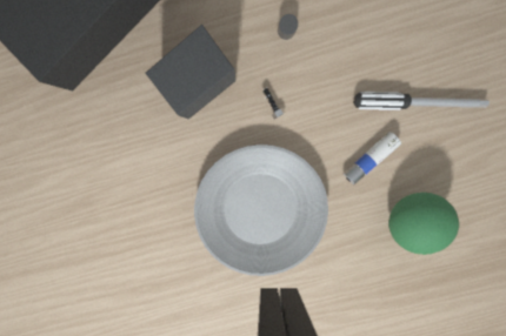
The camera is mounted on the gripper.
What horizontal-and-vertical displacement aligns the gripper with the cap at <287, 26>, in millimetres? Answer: 24 mm right; 173 mm up
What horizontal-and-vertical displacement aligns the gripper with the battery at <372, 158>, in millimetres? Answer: 119 mm right; 44 mm up
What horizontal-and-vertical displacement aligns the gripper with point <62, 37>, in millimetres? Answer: 177 mm left; 152 mm up
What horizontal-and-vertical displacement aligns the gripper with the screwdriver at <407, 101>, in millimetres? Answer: 151 mm right; 102 mm up
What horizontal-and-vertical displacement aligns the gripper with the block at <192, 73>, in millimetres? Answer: 63 mm left; 121 mm up
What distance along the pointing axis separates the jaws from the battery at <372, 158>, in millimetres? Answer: 265 mm
